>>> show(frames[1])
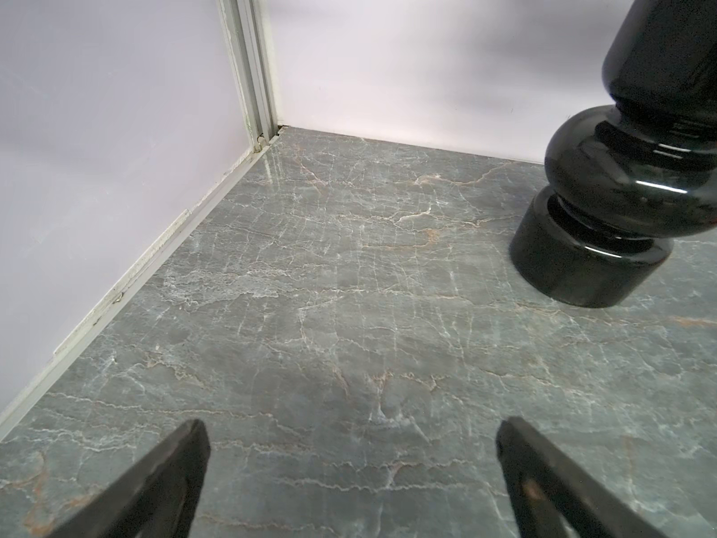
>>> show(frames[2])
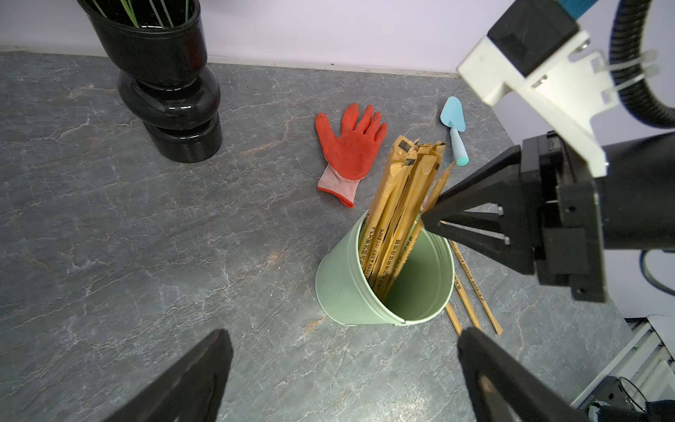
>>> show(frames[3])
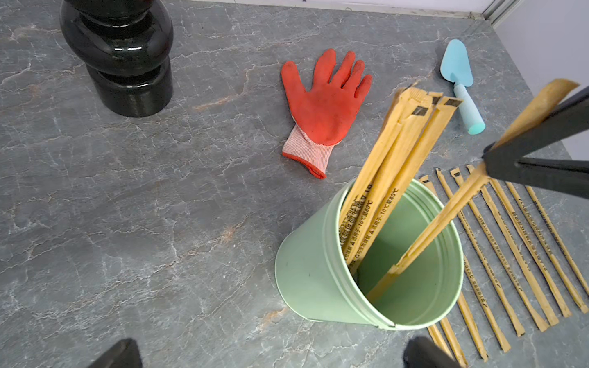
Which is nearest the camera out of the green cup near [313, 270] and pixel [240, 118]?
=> the green cup near [313, 270]
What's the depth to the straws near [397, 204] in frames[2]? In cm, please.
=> 19.9 cm
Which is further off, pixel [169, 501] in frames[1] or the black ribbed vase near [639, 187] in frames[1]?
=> the black ribbed vase near [639, 187] in frames[1]
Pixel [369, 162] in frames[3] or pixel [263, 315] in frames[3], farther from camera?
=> pixel [263, 315] in frames[3]
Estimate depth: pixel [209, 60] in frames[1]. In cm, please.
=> 32.6 cm
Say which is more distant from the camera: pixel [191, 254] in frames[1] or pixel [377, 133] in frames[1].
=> pixel [377, 133] in frames[1]
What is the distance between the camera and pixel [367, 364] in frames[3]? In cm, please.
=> 31.5 cm
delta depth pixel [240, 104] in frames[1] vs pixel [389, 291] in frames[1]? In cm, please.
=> 13.7 cm
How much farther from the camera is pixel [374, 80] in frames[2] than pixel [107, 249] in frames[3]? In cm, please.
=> 29.7 cm
